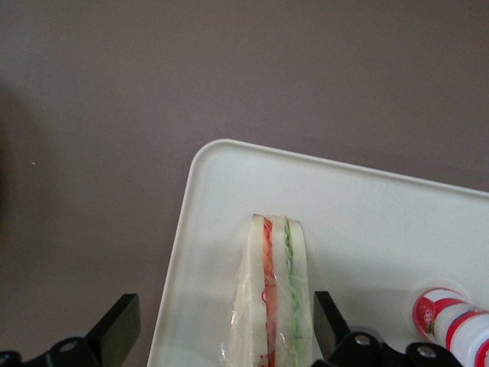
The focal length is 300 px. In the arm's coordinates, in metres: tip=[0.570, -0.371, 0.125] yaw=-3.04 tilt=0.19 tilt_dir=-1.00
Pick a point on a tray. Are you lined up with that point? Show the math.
Tray: at (367, 206)
Going straight down, the gripper lands at: (242, 247)
Gap right in the image ~ 0.116 m
Gap up in the image ~ 0.034 m
Image right, in the arm's axes = (cos(yaw), sin(yaw)) = (cos(-3.04), sin(-3.04)) = (-0.995, -0.101)
Image up, in the arm's axes = (-sin(yaw), cos(yaw)) = (0.101, -0.995)
Move = gap right * image right + gap up * image up = 0.116 * (-0.995, -0.101) + 0.034 * (0.101, -0.995) = (-0.112, -0.046) m
New position = tip + move = (0.570, -0.371) + (-0.112, -0.046) = (0.458, -0.417) m
Length of the move = sqrt((-0.112)**2 + (-0.046)**2) = 0.121 m
Lined up (within 0.02 m)? 0.121 >= 0.02, so no
